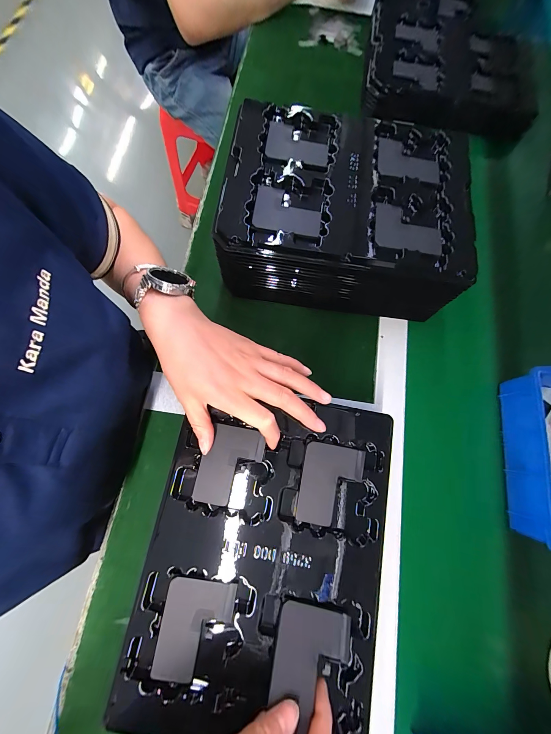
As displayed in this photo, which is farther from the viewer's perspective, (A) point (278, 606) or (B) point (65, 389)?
(A) point (278, 606)

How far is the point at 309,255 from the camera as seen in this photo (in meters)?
0.305

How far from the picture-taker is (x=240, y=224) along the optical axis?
0.991ft

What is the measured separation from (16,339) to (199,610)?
262 millimetres

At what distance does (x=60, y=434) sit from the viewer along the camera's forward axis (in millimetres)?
206

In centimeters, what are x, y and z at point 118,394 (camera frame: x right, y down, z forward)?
(-14.4, 2.5, 25.7)

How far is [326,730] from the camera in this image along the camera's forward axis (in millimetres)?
201

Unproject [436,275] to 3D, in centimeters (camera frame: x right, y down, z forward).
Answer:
(17.5, -9.9, 30.5)

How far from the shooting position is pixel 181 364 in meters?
0.259

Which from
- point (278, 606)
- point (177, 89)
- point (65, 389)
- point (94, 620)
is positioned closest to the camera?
point (65, 389)

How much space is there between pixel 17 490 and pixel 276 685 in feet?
0.800

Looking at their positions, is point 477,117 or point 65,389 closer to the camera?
point 65,389

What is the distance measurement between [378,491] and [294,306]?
0.848 ft

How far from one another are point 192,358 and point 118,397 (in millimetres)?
78

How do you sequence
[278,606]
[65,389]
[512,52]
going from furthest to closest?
[512,52] > [278,606] > [65,389]

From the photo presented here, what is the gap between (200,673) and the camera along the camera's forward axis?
0.806 ft

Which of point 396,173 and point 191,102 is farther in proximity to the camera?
point 191,102

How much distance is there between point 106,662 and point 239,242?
1.518ft

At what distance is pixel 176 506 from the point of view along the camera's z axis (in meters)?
0.267

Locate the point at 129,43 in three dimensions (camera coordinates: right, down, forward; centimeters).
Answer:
(-36.7, -81.4, 70.9)

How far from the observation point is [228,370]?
259 mm

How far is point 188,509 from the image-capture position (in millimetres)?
268

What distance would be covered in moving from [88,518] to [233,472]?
13.6 centimetres
